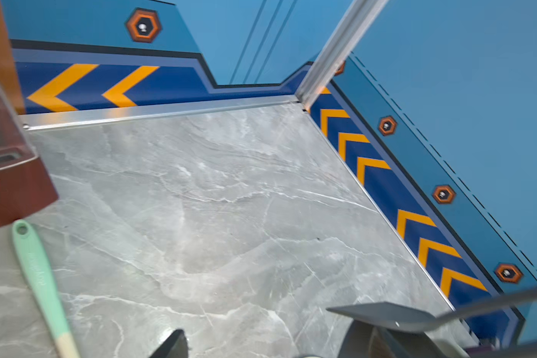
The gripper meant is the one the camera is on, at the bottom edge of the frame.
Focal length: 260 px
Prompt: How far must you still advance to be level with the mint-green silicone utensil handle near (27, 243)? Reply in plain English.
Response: Approx. 0.137 m.

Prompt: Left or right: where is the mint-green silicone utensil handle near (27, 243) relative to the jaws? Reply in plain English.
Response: Left, judging by the image.

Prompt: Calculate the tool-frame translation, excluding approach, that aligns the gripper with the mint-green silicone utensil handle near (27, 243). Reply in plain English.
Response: Go 0.241 m left and 0.059 m down.

